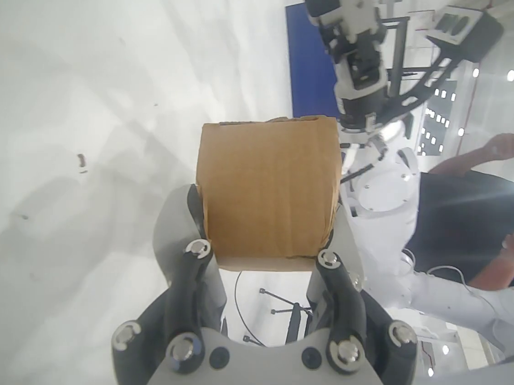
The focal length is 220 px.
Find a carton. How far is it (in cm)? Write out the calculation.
Pixel: (267, 195)
Endpoints: (198, 190), (338, 190)
Size in the image = 338 - 198 = 140 px
Real size ≈ 7.4 cm
Distance from the camera = focal length × real size / size in the image = 220 × 7.4 / 140 = 11.6 cm
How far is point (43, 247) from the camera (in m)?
0.11
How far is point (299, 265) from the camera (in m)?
0.11
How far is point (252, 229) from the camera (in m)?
0.11
